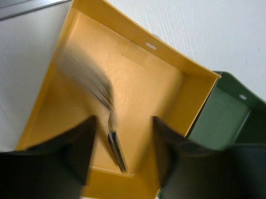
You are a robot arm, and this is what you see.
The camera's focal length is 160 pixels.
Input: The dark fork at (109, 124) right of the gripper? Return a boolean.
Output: false
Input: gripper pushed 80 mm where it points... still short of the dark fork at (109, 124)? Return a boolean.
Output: false
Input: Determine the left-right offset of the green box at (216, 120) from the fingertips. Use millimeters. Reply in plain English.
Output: Roughly 169 mm to the right.
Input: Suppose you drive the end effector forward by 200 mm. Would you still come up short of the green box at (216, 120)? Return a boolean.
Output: false
